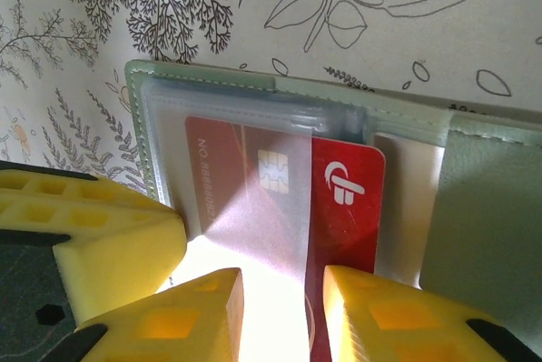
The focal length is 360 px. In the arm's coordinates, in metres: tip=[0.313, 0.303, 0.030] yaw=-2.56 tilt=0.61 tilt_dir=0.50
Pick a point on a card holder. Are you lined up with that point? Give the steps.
Card holder: pixel (497, 203)
Going straight down, the gripper lands at: (299, 268)
Error right in the image ≈ 0.042 m
Error up in the image ≈ 0.031 m
Image right, in the arm's axes = (cos(yaw), sin(yaw)) = (cos(-2.56), sin(-2.56)) = (-0.836, -0.549)
Image up, in the arm's axes = (-sin(yaw), cos(yaw)) = (0.549, -0.836)
Move = error right × image right + error up × image up = 0.042 × (-0.836, -0.549) + 0.031 × (0.549, -0.836) = (-0.018, -0.049) m
Target = tip + move = (0.313, 0.303) + (-0.018, -0.049) = (0.295, 0.254) m
Distance to move = √((-0.018)² + (-0.049)²) = 0.052 m
Lined up (within 0.02 m)? 0.052 ≥ 0.02, so no
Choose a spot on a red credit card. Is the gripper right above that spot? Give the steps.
Red credit card: pixel (347, 193)
Going straight down, the gripper lands at: (299, 268)
Error right in the image ≈ 0.013 m
Error up in the image ≈ 0.027 m
Image right, in the arm's axes = (cos(yaw), sin(yaw)) = (cos(-2.56), sin(-2.56)) = (-0.836, -0.549)
Image up, in the arm's axes = (-sin(yaw), cos(yaw)) = (0.549, -0.836)
Move = error right × image right + error up × image up = 0.013 × (-0.836, -0.549) + 0.027 × (0.549, -0.836) = (0.004, -0.030) m
Target = tip + move = (0.313, 0.303) + (0.004, -0.030) = (0.317, 0.273) m
Distance to move = √(0.004² + (-0.030)²) = 0.030 m
Lined up (within 0.02 m)? 0.030 ≥ 0.02, so no
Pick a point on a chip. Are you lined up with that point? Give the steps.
Chip: pixel (272, 171)
Going straight down, the gripper lands at: (299, 268)
Error right in the image ≈ -0.008 m
Error up in the image ≈ 0.028 m
Image right, in the arm's axes = (cos(yaw), sin(yaw)) = (cos(-2.56), sin(-2.56)) = (-0.836, -0.549)
Image up, in the arm's axes = (-sin(yaw), cos(yaw)) = (0.549, -0.836)
Move = error right × image right + error up × image up = -0.008 × (-0.836, -0.549) + 0.028 × (0.549, -0.836) = (0.022, -0.019) m
Target = tip + move = (0.313, 0.303) + (0.022, -0.019) = (0.335, 0.284) m
Distance to move = √(0.022² + (-0.019)²) = 0.029 m
Lined up (within 0.02 m)? 0.029 ≥ 0.02, so no
